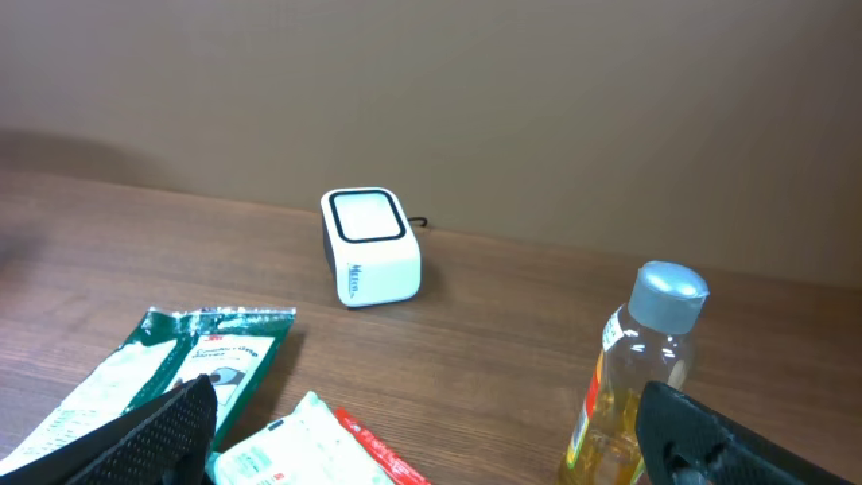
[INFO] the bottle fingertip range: 6.6 inches.
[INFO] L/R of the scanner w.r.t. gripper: Left.
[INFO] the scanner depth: 17.3 inches.
